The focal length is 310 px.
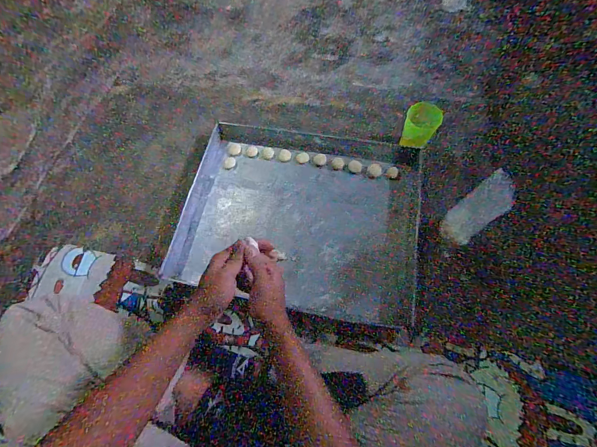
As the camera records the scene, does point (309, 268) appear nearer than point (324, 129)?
Yes

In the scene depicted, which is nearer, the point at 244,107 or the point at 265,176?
the point at 265,176

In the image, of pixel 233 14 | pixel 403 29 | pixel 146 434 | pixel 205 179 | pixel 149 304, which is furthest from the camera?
pixel 233 14

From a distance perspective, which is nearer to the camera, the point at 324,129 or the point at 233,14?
the point at 324,129

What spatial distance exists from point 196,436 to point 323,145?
652 mm

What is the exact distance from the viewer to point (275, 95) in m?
0.879

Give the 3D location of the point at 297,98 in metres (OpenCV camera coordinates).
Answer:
(-0.004, -0.349, 0.866)

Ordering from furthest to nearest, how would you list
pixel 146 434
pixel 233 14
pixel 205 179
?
pixel 233 14 > pixel 205 179 > pixel 146 434

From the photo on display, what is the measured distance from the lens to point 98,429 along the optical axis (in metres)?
0.375

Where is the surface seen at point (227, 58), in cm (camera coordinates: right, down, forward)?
(-21.3, -49.8, 93.3)

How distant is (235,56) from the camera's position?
0.935 metres

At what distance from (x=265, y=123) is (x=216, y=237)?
341mm

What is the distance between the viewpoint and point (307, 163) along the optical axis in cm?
78.7

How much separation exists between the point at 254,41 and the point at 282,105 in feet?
0.875

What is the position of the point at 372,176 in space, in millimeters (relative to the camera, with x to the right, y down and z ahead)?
(175, -109, 728)

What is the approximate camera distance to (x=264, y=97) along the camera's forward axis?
34.68 inches

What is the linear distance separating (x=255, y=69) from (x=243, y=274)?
715 mm

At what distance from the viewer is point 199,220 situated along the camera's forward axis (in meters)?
0.742

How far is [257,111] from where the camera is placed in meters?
0.859

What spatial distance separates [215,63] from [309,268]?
0.686m

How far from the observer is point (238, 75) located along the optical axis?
916 millimetres

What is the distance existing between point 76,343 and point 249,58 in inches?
33.24

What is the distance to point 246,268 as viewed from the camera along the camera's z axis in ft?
1.466
